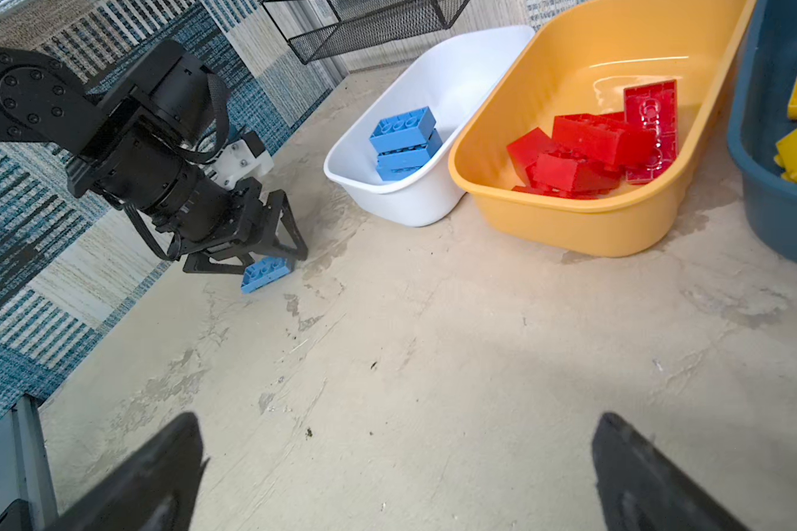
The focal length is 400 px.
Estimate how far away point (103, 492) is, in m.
0.07
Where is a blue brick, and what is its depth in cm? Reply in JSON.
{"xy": [390, 163], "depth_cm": 42.8}
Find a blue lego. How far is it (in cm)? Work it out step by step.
Position in the image: (402, 130)
Opposite edges: (370, 141), (434, 123)
Size in the image = √((434 - 370)² + (141 - 123)²) = 66 px
Actual size ≈ 6.9 cm
Distance = focal length × actual size / size in the image = 400 × 6.9 / 66 = 41.8 cm
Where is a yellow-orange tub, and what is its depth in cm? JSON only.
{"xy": [649, 35], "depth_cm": 36.5}
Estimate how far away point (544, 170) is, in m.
0.28
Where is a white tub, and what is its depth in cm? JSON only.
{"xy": [449, 79], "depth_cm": 52.1}
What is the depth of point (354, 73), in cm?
80.8
